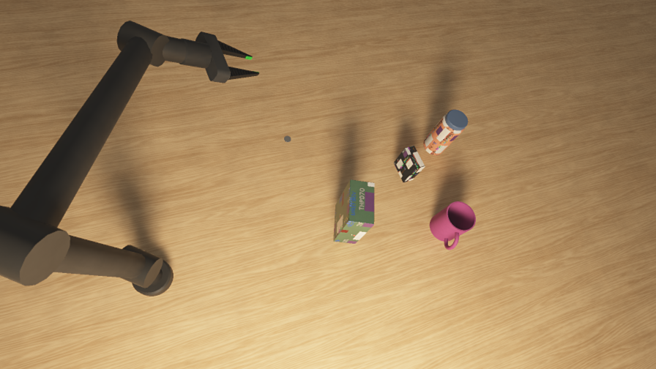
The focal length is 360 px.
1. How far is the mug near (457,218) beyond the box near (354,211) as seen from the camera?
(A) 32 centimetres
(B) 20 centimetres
(B)
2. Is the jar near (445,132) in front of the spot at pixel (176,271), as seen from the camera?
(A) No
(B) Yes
(A)
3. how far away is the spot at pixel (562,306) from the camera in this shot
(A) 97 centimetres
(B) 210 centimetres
(A)
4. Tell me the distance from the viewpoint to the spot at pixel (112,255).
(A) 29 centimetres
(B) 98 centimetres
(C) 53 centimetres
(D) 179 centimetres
(C)
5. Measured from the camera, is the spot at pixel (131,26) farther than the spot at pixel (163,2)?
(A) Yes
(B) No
(B)
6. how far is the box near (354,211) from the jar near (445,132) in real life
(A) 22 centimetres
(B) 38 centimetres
(B)
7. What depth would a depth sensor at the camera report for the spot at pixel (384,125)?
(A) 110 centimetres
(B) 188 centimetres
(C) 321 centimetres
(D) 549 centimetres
(A)
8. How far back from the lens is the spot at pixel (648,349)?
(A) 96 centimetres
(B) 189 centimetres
(A)
